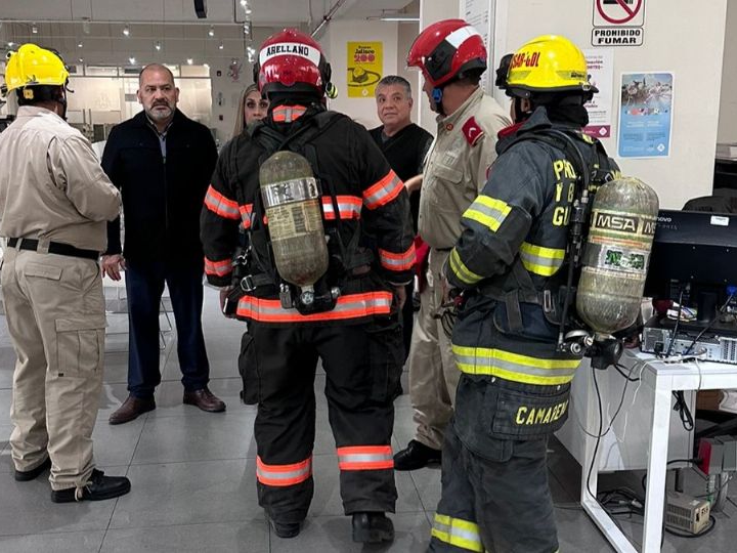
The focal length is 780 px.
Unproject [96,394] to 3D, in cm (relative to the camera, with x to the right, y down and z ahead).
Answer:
(-109, 47, 309)

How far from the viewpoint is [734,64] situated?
246 inches

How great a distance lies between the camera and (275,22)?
14.2m

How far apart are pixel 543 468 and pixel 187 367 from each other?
232 cm

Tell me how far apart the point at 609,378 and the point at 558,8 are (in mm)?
1512

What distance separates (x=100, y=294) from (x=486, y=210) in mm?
1748

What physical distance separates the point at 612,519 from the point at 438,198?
1.37 metres

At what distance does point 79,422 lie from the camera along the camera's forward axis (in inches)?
119

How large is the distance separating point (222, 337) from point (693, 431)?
10.7 ft

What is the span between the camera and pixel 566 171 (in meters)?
2.12

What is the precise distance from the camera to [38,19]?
1293 centimetres

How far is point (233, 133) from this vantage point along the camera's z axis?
14.7 feet

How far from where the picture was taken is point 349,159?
2.55 metres

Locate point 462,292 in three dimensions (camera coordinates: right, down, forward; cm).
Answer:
(28, 5, 237)

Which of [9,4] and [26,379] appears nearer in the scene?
[26,379]

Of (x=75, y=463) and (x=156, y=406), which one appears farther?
(x=156, y=406)

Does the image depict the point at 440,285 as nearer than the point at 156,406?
Yes

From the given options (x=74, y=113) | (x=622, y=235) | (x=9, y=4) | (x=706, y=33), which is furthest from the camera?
(x=74, y=113)

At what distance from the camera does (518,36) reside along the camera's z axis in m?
3.15

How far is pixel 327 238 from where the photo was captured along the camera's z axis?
8.23 feet

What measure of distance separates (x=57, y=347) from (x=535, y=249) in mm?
1854

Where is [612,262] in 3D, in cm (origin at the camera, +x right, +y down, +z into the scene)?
(65, -4, 208)

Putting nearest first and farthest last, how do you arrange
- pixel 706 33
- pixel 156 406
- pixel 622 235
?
pixel 622 235
pixel 706 33
pixel 156 406
